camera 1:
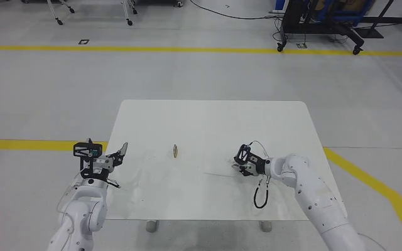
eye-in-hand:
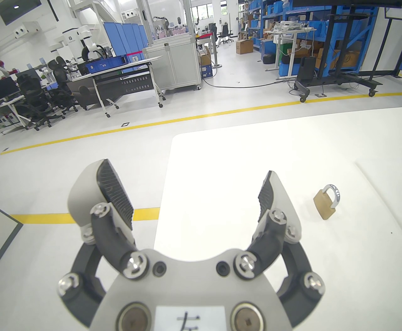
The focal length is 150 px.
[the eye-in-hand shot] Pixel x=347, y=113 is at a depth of 45 cm.
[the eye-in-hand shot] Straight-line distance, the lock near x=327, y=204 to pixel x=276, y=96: 247 cm.
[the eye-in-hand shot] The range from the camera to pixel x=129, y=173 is 153 cm.
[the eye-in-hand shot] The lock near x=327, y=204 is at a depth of 25 cm.
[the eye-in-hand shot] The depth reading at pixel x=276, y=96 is 222 cm.
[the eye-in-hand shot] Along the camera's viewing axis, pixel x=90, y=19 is 516 cm out.
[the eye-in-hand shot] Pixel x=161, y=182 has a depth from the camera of 137 cm.
